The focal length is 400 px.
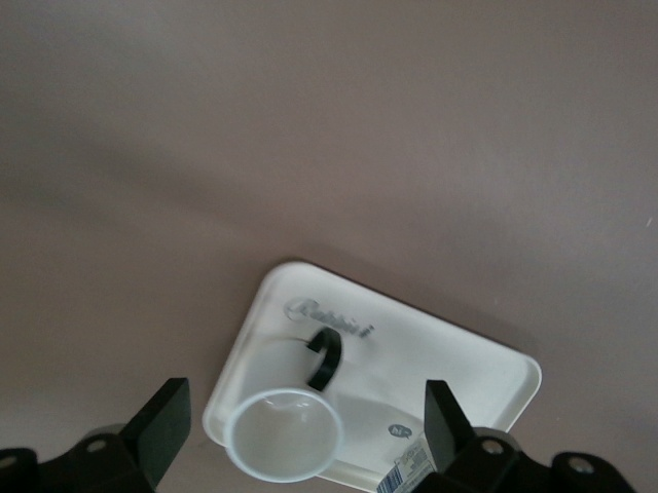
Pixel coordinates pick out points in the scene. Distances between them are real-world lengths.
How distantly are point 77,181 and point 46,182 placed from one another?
2.5cm

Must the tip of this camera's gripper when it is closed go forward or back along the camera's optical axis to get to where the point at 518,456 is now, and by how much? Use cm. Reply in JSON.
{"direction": "back", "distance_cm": 6.1}

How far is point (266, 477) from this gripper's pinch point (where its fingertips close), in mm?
218

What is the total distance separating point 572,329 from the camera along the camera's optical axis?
16.13 inches

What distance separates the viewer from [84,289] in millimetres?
362

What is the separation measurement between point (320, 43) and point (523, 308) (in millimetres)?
312

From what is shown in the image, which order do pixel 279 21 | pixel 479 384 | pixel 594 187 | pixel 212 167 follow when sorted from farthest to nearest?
pixel 479 384
pixel 594 187
pixel 212 167
pixel 279 21

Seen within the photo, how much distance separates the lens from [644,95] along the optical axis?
340 mm

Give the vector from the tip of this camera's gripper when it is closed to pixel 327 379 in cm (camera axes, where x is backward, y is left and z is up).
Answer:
(-15.4, -0.6, -4.1)

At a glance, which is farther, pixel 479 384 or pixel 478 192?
pixel 479 384

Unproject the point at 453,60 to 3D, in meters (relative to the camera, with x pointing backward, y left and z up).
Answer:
(-0.323, -0.099, 0.156)

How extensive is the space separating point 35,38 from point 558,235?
1.542 ft

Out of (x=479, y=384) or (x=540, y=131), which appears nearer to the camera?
(x=540, y=131)

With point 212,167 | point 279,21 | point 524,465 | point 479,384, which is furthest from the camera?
point 479,384

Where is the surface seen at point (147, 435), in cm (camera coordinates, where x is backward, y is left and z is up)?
(-11.7, 5.5, -5.5)

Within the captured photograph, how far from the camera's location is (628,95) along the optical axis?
339mm

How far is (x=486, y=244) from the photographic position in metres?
0.375

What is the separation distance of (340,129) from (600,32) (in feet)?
0.740

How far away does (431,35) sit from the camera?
0.316 metres

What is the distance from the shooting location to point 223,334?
38.6cm

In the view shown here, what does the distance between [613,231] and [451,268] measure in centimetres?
15.9

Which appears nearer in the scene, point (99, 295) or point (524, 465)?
point (524, 465)

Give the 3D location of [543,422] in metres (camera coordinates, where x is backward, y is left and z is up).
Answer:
(-0.445, -0.238, -0.194)

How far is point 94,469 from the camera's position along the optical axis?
0.312 ft

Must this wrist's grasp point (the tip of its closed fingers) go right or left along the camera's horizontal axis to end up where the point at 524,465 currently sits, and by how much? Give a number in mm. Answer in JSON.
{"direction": "right", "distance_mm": 61}

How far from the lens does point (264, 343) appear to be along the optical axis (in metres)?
0.389

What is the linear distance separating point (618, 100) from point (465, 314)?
0.232m
